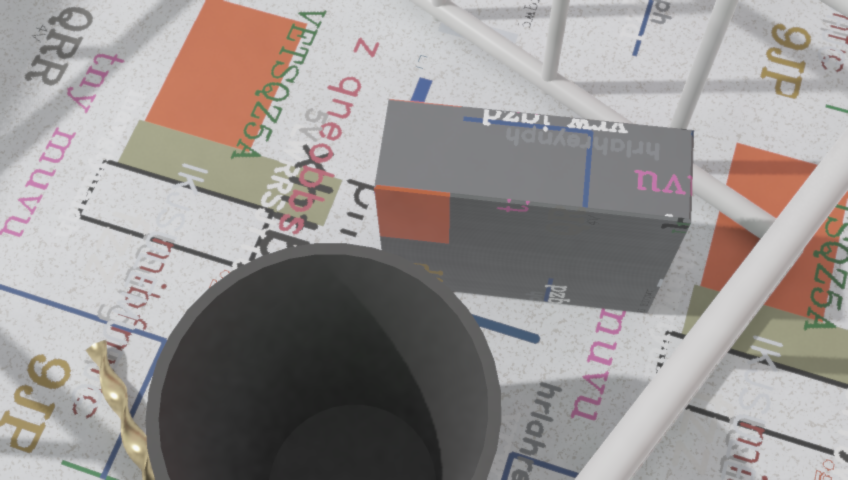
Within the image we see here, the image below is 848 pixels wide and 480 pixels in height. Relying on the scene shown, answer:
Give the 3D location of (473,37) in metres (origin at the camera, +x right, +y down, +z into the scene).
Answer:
(0.018, -0.072, 0.392)

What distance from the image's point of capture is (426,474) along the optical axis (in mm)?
331

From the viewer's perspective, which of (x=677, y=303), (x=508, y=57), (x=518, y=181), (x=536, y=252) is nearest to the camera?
(x=518, y=181)

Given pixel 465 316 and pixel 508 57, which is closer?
pixel 465 316

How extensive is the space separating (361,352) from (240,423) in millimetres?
38

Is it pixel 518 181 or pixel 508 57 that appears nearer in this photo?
pixel 518 181

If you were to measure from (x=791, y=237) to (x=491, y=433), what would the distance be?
0.254 feet

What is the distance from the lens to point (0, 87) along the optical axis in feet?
1.29

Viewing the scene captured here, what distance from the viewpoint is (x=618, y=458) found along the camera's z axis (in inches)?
8.42

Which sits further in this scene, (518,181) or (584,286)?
(584,286)

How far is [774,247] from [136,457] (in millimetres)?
201

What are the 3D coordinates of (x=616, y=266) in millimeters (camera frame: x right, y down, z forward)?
(57, 8, 324)

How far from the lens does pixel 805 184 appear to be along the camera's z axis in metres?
0.24

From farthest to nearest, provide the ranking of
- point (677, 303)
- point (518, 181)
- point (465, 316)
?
point (677, 303) > point (518, 181) > point (465, 316)

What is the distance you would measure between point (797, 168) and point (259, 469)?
0.20 m

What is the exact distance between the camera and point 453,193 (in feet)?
0.97

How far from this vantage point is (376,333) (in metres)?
0.30

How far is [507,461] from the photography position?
0.34 meters

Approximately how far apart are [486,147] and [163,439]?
0.12 metres

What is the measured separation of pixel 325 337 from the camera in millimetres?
301

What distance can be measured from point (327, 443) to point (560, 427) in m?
0.07

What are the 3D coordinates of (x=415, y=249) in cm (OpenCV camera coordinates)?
(-0.3, 0.3, 33.2)

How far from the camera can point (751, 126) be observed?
0.38m
